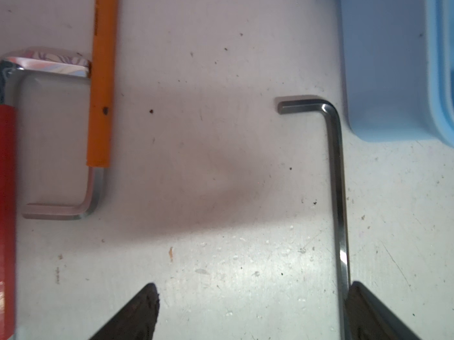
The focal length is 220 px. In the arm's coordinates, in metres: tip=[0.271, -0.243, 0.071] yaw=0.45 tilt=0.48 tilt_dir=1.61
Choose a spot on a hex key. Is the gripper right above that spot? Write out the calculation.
Hex key: at (303, 105)
Where the gripper would land: (231, 247)
Offset right in the picture ≈ 0.050 m
Offset up in the picture ≈ 0.094 m
Picture right, in the arm's axes = (cos(yaw), sin(yaw)) = (cos(0.45), sin(0.45)) = (0.900, 0.435)
Picture up, in the arm's axes = (-sin(yaw), cos(yaw)) = (-0.435, 0.900)
Move = offset right · picture right + offset up · picture up = 0.050 · (0.900, 0.435) + 0.094 · (-0.435, 0.900) = (0.004, 0.106) m
Target = tip + move = (0.271, -0.243) + (0.004, 0.106) = (0.275, -0.137) m
Length of the move = √(0.004² + 0.106²) = 0.106 m
Lined up (within 0.02 m)? 0.106 ≥ 0.02, so no
